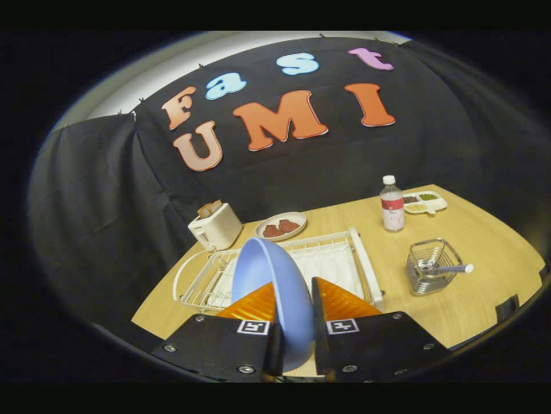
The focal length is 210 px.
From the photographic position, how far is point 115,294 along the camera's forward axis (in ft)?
2.094

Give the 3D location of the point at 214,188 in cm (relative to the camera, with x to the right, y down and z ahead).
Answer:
(-23.9, -8.1, 80.6)

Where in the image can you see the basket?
(432, 267)

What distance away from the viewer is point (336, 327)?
0.235ft

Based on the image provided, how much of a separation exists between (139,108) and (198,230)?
2.525 ft

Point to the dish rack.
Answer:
[363,259]

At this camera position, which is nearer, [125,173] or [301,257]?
[301,257]

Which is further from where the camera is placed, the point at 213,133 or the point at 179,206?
the point at 179,206

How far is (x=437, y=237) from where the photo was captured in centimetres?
34.1

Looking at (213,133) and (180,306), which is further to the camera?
(213,133)

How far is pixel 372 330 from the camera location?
0.215 ft

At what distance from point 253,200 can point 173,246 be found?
501mm

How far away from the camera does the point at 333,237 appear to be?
466 millimetres

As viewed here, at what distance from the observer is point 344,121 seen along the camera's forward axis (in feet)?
2.042

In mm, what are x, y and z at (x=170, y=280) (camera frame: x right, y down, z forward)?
(-376, 243, 634)

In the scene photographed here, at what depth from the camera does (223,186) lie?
2.604 ft

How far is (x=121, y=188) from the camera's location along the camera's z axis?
0.782 meters

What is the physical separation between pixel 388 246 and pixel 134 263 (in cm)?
101.0

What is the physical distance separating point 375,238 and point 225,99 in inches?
26.67
